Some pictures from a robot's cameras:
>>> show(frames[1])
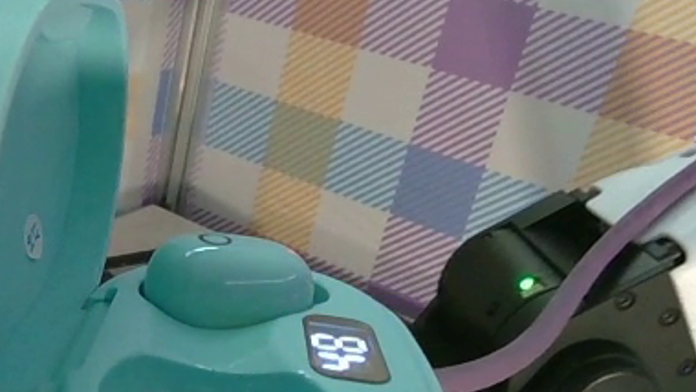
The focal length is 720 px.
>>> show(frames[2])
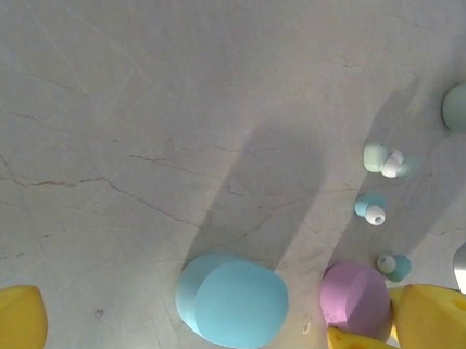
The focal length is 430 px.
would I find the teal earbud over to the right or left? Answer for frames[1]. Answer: left
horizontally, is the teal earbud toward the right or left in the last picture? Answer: right
